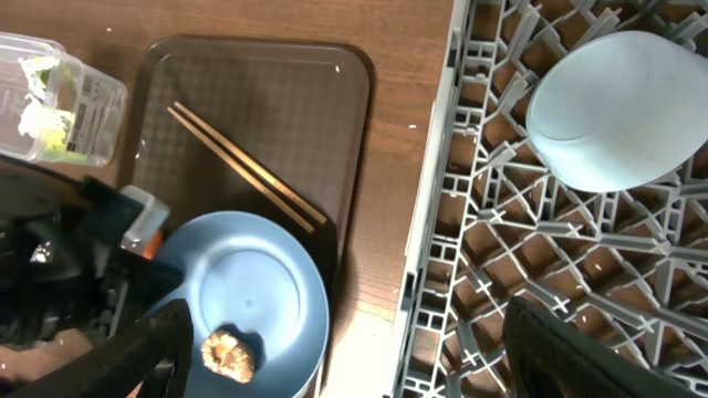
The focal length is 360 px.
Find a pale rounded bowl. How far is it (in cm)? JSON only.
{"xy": [608, 111], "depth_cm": 24.4}
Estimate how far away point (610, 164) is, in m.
0.25
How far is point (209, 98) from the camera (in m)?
0.43
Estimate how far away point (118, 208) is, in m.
0.30
